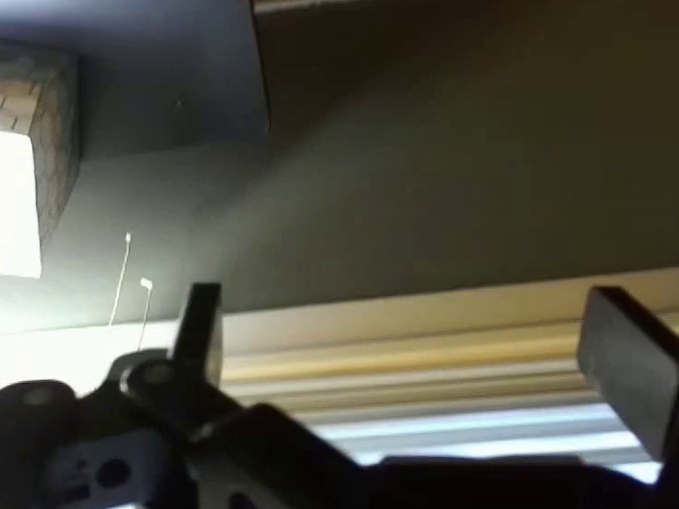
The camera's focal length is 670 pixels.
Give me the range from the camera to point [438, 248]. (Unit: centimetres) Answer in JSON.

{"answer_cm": 57.5}

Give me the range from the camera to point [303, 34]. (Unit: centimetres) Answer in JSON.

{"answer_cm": 94.6}

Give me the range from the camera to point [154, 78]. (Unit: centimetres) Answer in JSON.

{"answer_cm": 50.8}

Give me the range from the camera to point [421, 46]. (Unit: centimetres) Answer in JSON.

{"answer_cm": 88.7}

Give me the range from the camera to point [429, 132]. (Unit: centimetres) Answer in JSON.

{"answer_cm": 72.0}

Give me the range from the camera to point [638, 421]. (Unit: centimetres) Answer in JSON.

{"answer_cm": 14.3}

